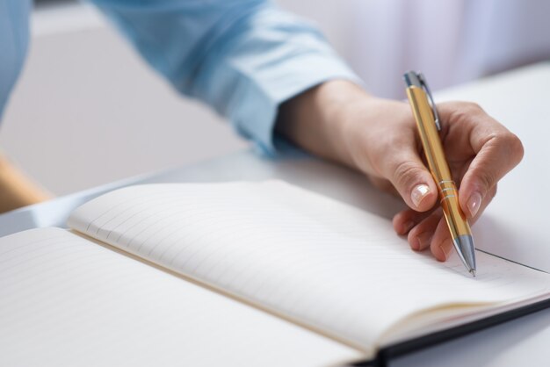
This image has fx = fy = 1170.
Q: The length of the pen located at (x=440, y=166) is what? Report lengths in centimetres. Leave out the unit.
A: 12.4
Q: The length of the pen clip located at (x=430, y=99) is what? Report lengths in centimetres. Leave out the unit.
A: 3.9
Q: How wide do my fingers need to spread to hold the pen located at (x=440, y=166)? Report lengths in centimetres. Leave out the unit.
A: 1.0
